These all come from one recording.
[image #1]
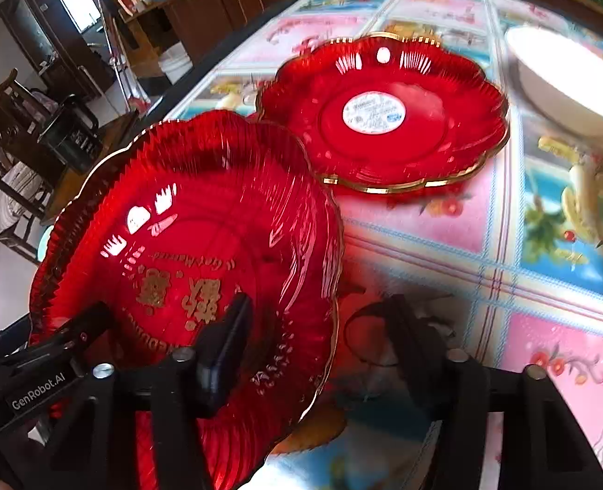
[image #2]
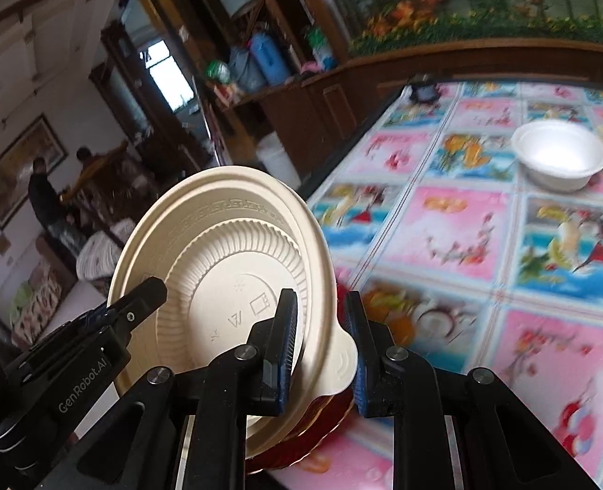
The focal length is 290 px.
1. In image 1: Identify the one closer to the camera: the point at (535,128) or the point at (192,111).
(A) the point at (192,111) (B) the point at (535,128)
B
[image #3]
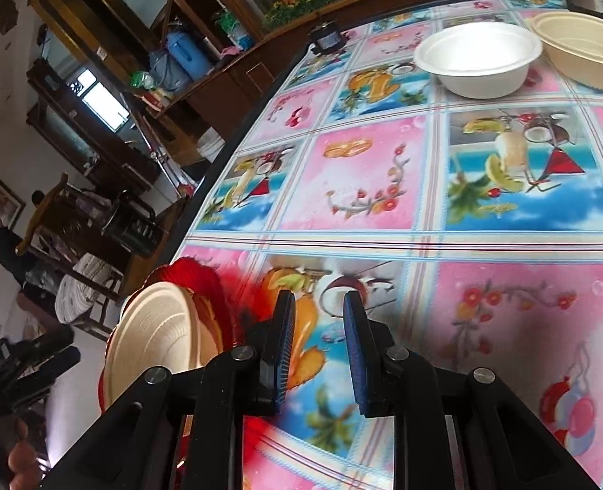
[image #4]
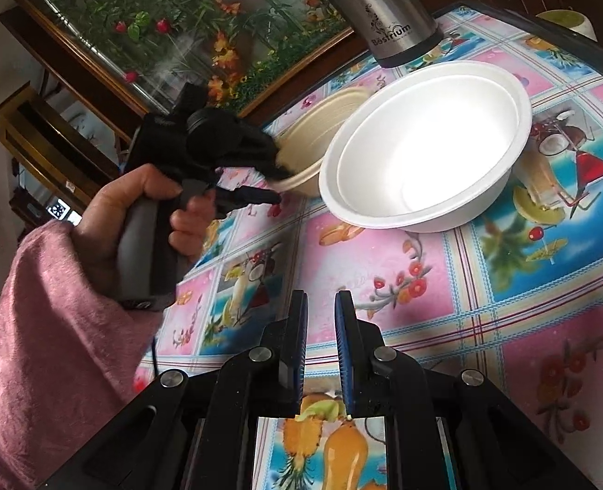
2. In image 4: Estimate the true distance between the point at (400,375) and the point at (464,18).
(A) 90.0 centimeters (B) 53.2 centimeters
B
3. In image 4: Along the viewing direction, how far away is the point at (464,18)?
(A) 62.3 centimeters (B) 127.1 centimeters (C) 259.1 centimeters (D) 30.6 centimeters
D
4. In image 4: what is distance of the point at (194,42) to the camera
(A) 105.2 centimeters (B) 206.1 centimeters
A
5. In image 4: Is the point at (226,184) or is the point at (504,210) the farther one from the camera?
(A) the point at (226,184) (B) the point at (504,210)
A
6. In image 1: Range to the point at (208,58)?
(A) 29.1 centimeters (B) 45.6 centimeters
A
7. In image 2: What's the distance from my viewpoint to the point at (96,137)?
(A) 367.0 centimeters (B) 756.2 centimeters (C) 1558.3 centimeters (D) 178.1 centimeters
A
